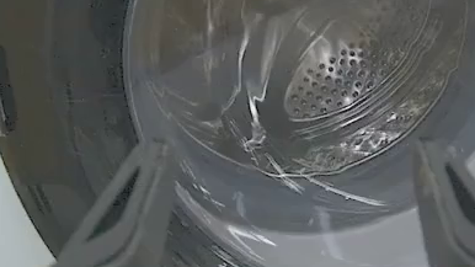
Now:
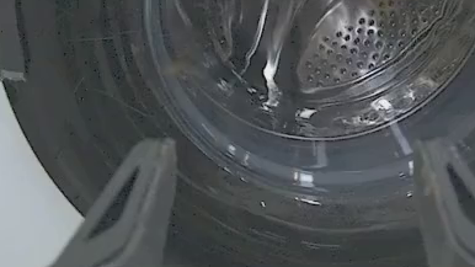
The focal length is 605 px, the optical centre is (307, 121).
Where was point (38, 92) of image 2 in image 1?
[25, 147]
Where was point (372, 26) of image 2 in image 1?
[353, 56]
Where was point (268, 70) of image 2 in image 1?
[253, 107]
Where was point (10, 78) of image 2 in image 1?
out of view
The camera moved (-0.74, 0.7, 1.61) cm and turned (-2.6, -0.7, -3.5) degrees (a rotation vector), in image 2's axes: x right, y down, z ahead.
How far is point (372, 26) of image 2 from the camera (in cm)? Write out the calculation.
In image 1: (353, 56)
Lens distortion: small
Without the rotation = (353, 56) rotated by (2.6, 0.7, 3.5) degrees = (365, 31)
Disparity in x = 365 − 372 = -7 px, too small to triangulate
Estimated depth ≈ 51.2 cm
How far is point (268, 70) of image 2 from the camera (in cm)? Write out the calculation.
In image 1: (253, 107)
Lens distortion: small
Without the rotation = (253, 107) rotated by (2.6, 0.7, 3.5) degrees = (262, 76)
Disparity in x = 262 − 268 = -6 px, too small to triangulate
Estimated depth ≈ 51.8 cm
